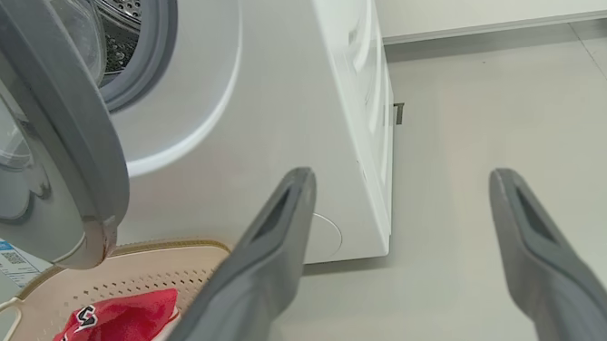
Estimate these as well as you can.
Input: What's the depth to the washing machine at (312, 42)?
Output: approx. 39.7 cm
Input: What's the depth to the point at (213, 304)?
Output: approx. 7.3 cm
Input: What's the depth to the point at (483, 143)?
Output: approx. 75.3 cm
Input: What's the depth to the point at (335, 282)?
Output: approx. 61.8 cm
Input: What's the depth to the point at (352, 302)?
Output: approx. 58.7 cm
Input: What's the depth to the point at (366, 210)?
Output: approx. 53.6 cm
Input: Give the depth of the point at (143, 238) relative to the camera.
Output: approx. 62.1 cm
Input: What's the distance from my viewpoint to the point at (105, 315)?
Output: approx. 47.1 cm
